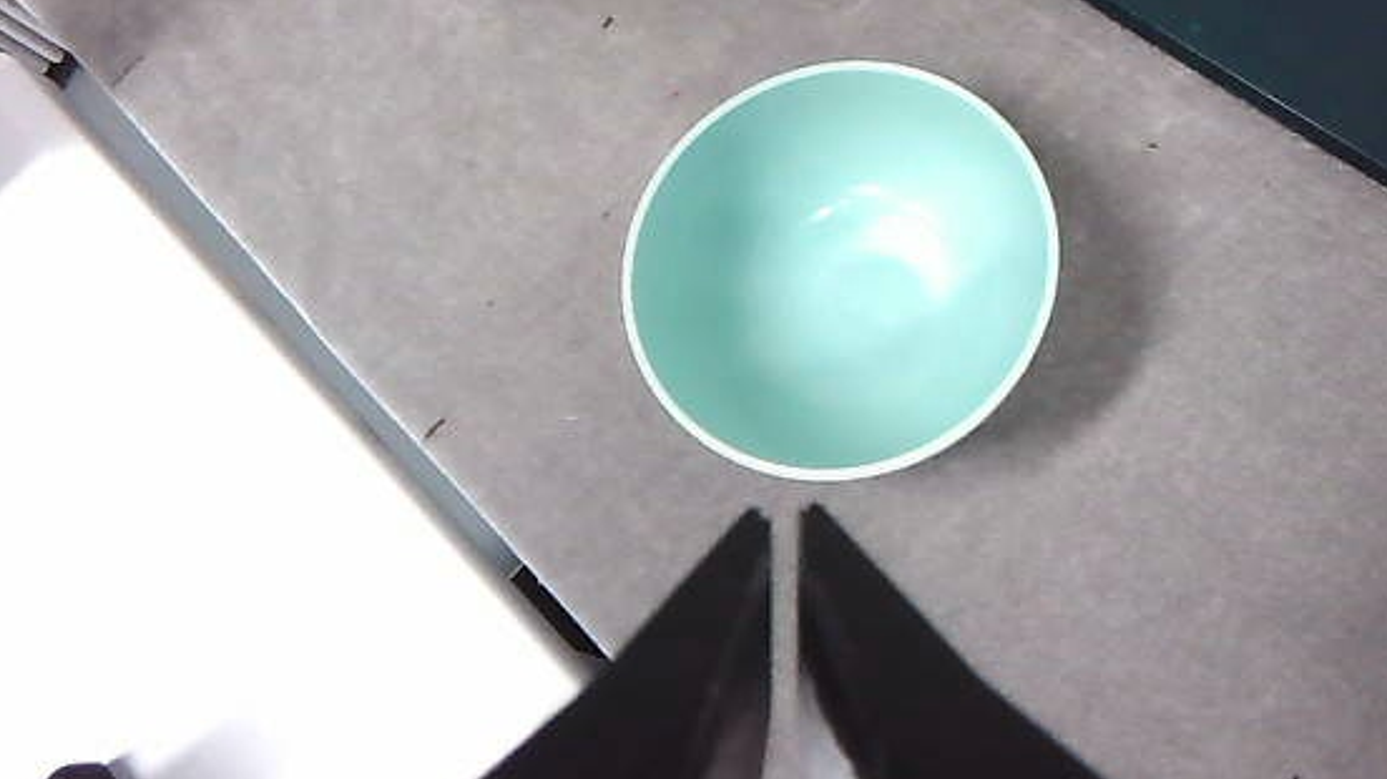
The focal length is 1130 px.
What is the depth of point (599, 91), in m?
0.408
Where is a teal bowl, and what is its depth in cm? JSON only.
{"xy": [845, 245], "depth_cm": 35.8}
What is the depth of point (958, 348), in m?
0.330
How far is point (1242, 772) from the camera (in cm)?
28.9
